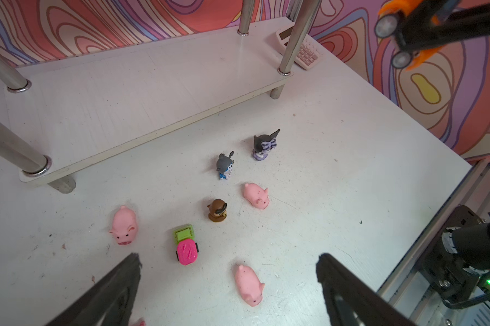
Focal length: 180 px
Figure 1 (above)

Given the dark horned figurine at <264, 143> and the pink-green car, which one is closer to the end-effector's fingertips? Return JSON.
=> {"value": "pink-green car"}
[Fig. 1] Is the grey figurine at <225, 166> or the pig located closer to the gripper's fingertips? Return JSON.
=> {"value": "pig"}
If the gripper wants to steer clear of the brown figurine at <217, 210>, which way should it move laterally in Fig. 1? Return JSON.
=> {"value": "right"}
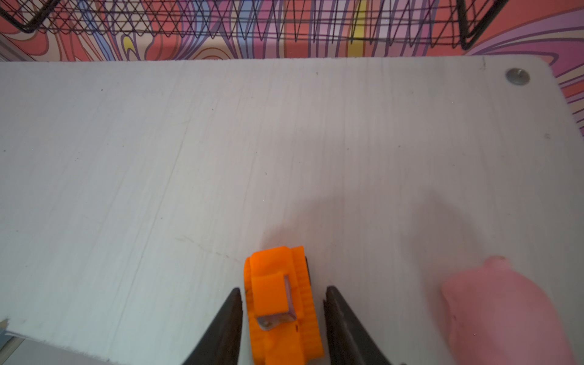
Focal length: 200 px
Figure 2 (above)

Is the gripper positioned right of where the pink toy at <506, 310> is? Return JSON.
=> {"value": false}
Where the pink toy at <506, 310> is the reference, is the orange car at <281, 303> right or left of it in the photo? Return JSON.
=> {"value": "left"}
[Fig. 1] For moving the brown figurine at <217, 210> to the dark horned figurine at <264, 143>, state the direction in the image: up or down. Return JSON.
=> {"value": "up"}
